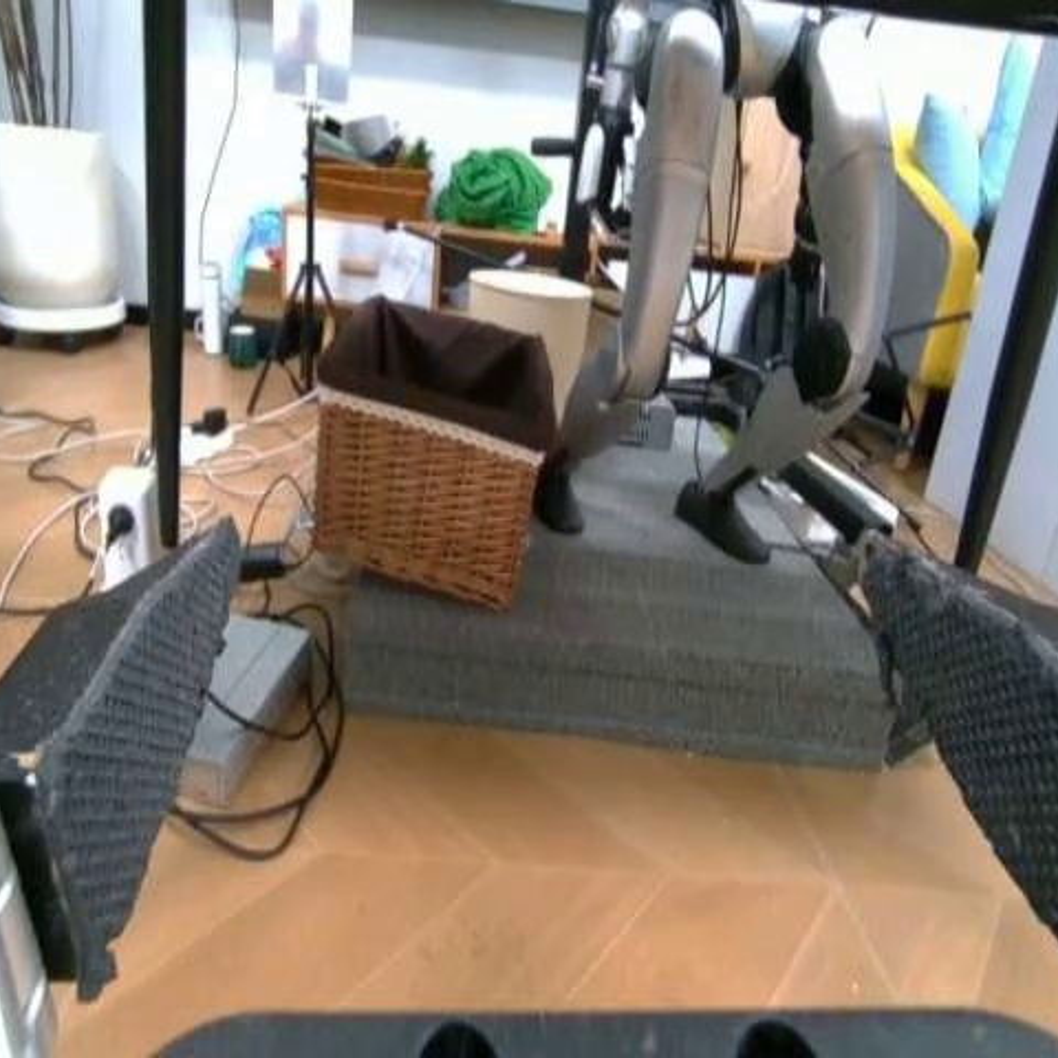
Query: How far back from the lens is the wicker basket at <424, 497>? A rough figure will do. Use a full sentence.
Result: The wicker basket at <424, 497> is at a depth of 95cm.
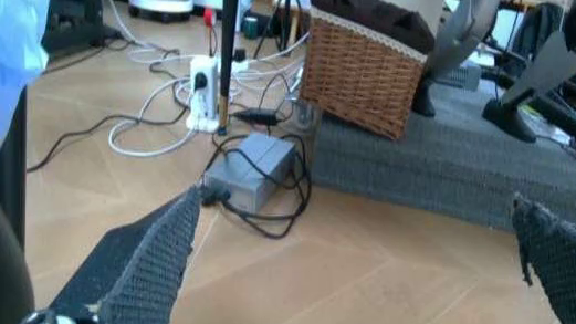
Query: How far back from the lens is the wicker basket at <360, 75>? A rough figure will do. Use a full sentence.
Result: The wicker basket at <360, 75> is at a depth of 90cm.
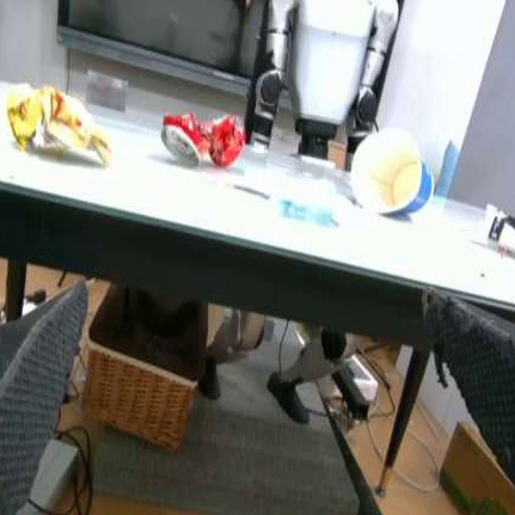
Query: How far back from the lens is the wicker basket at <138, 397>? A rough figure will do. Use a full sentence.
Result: The wicker basket at <138, 397> is at a depth of 105cm.
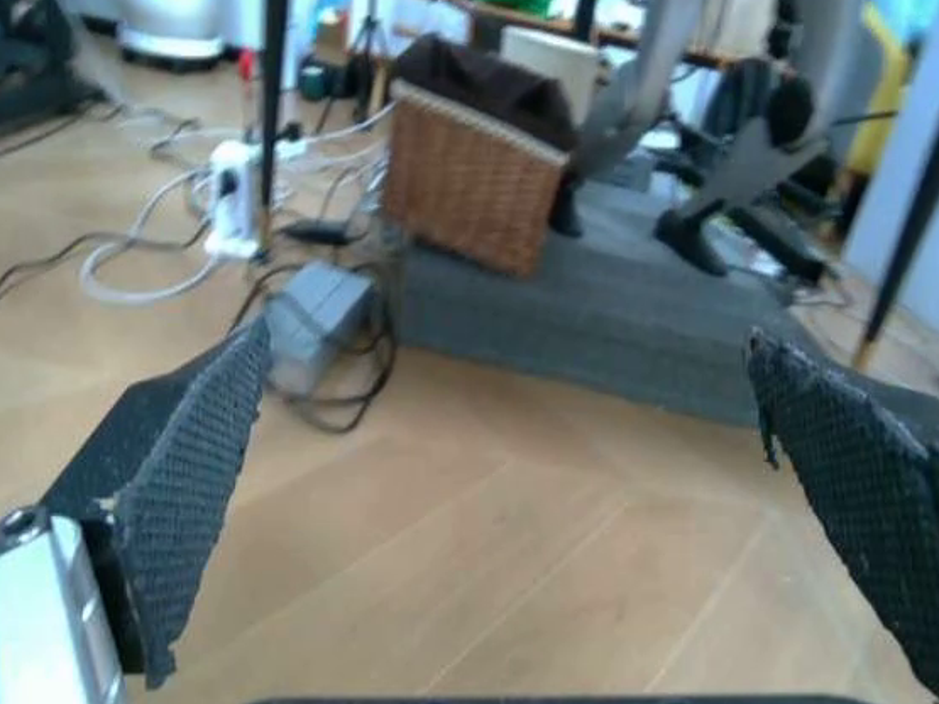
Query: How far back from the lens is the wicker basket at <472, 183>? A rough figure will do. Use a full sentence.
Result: The wicker basket at <472, 183> is at a depth of 92cm.
